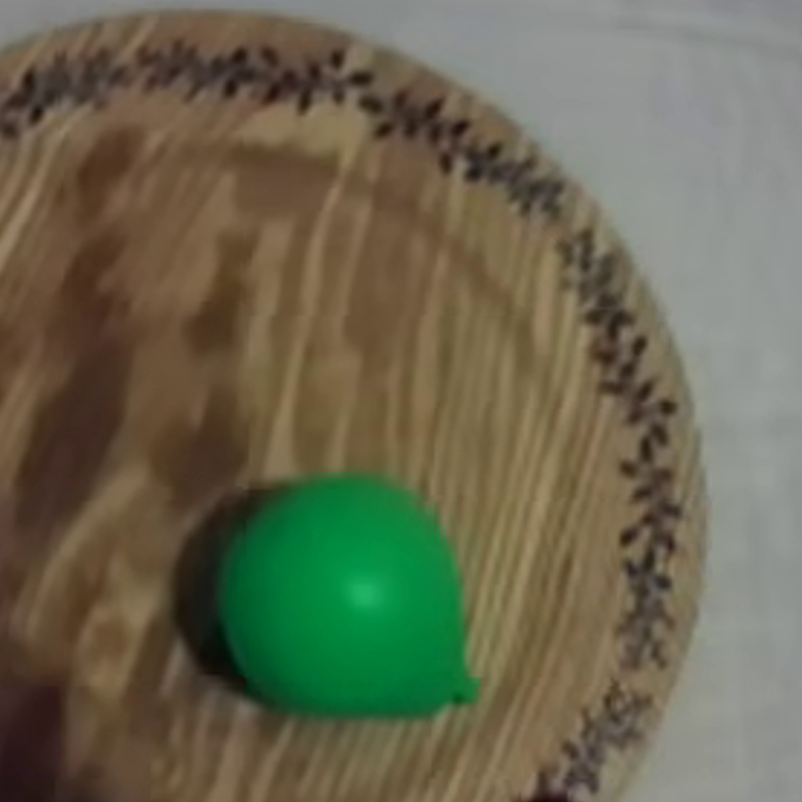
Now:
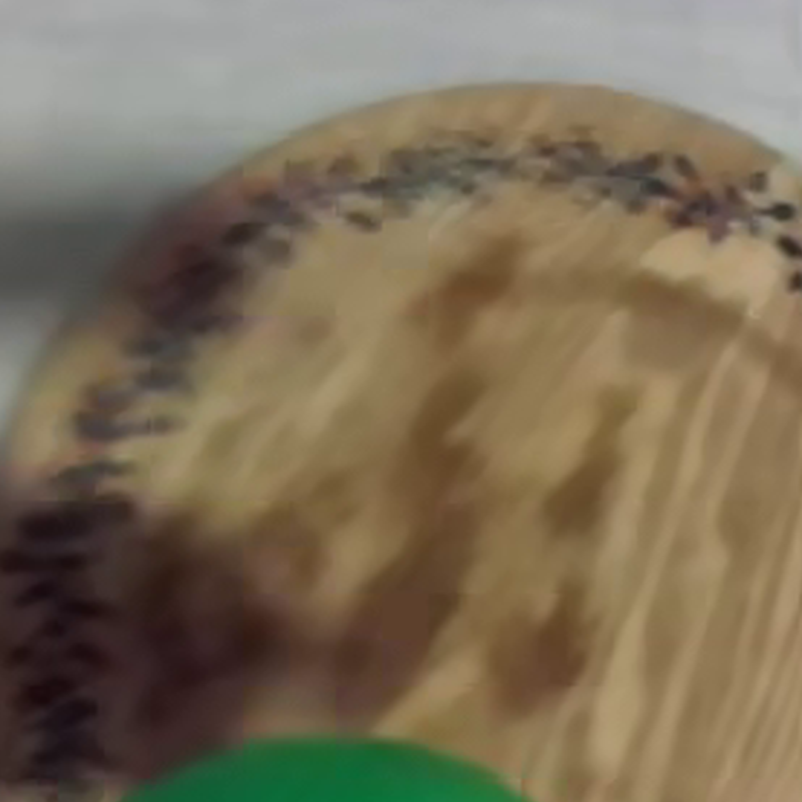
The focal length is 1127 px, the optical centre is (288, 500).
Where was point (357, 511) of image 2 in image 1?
[24, 353]
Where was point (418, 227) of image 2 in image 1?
[51, 128]
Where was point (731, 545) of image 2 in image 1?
[361, 347]
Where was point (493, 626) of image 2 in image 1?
[154, 435]
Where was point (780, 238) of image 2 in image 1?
[361, 100]
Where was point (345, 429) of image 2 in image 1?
[8, 288]
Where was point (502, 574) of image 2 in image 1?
[155, 389]
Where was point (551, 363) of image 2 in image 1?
[174, 217]
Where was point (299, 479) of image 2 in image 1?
out of view
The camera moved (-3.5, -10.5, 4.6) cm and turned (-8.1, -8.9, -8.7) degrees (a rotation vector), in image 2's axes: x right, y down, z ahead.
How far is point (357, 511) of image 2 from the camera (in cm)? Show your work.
Same point in image 1: (24, 353)
Lens distortion: small
With the camera's turn undone = (24, 353) rotated by (8.1, 8.9, 8.7) degrees = (235, 167)
Parallax in y = 167 − 511 = -344 px
Pixels from centre = 167 − 500 = -333 px
Depth = (focal length × move down − pixels from centre × move ahead) ÷ parallax = (1127 × (-10.5) − (-333) × 4.6) ÷ (-344) = (-11833.5 − (-1531.8)) ÷ (-344) = -10301.7 ÷ (-344) = 29.9 cm
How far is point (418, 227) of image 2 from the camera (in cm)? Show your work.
Same point in image 1: (51, 128)
Lens distortion: too large to triangulate
Estimated depth ≈ 28.7 cm
